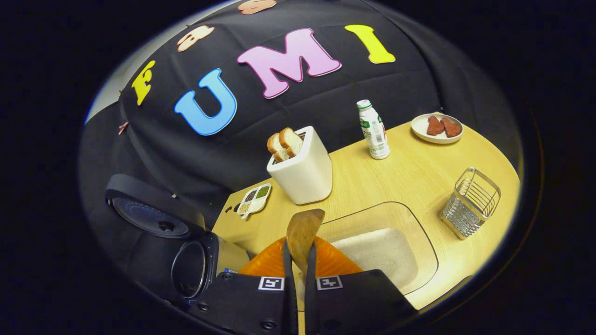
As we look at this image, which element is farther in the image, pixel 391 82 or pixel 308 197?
pixel 391 82

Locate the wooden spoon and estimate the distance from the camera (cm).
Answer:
(303, 232), 11.4 cm

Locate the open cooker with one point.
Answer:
(188, 263)

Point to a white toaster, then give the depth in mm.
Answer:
(302,170), 346 mm

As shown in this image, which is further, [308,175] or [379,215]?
[308,175]

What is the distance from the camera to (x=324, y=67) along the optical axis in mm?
459

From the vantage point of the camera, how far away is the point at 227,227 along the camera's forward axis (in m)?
0.504

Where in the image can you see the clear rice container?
(380,251)

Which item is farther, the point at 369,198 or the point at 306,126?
the point at 306,126

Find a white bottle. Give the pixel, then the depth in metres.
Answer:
(373, 130), 0.359 metres

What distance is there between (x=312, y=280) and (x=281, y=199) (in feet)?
1.463

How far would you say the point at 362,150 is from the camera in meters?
0.513

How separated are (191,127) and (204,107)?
5.22 inches

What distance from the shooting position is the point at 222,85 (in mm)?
474

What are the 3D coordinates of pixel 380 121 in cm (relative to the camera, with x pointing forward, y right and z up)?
(35.3, 22.3, 15.7)

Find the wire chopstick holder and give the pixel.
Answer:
(470, 202)

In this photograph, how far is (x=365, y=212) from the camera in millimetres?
308

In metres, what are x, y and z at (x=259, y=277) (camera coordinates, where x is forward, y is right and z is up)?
(0.064, -0.024, -0.070)

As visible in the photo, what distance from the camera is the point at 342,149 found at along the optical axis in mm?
589

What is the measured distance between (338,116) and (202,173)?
2.503 feet

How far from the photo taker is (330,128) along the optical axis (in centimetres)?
61.6

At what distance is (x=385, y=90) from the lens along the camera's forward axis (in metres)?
0.497

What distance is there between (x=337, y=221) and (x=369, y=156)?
10.97 inches
